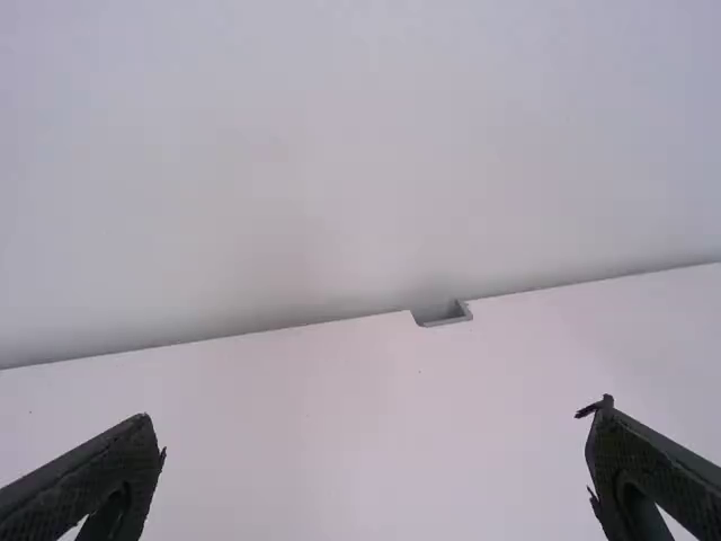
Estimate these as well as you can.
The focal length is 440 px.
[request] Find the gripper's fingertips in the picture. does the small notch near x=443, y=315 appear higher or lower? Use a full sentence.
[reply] In the picture, the small notch near x=443, y=315 appears higher than the gripper's fingertips.
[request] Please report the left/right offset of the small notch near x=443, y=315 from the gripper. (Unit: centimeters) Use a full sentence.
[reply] The lateral move that lines the hand up with the small notch near x=443, y=315 is 8.6 cm to the right.
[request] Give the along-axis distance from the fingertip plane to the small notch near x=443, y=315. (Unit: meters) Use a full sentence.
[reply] Ignoring sideways offset, the small notch near x=443, y=315 is ahead of the fingertips along the gripper's pointing direction by 0.379 m.
